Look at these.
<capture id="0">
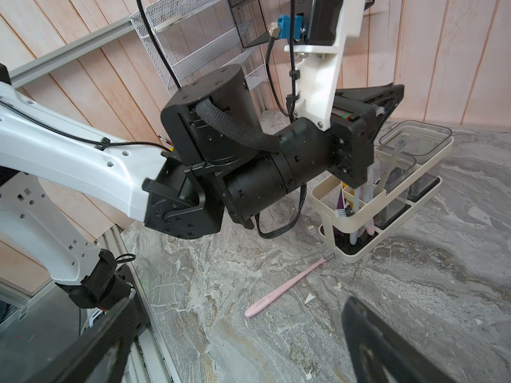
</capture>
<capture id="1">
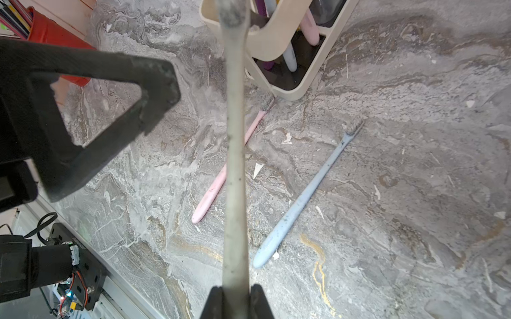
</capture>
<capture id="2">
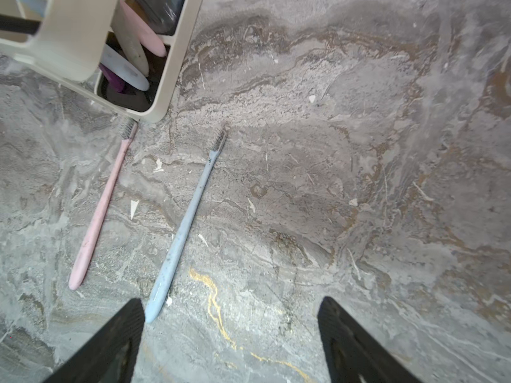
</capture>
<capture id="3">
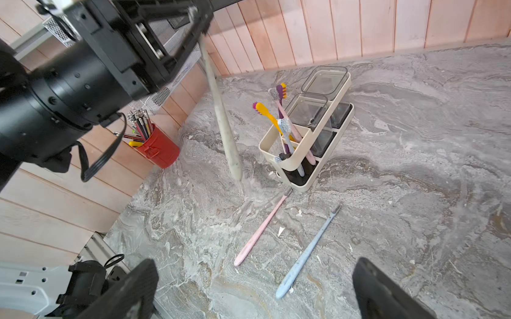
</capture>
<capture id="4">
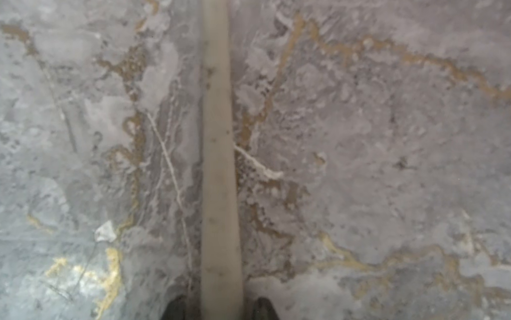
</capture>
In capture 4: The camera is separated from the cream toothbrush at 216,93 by 87 millimetres.
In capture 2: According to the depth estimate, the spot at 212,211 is 200 millimetres from the camera.
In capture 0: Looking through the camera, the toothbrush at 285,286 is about 383 millimetres away.
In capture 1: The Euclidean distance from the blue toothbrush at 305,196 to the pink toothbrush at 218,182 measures 113 millimetres.
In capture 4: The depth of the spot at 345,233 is 103 millimetres.
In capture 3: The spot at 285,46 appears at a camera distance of 688 millimetres.
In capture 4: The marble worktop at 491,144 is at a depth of 102 millimetres.
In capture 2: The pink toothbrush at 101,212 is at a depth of 215 millimetres.
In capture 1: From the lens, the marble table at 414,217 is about 207 millimetres away.
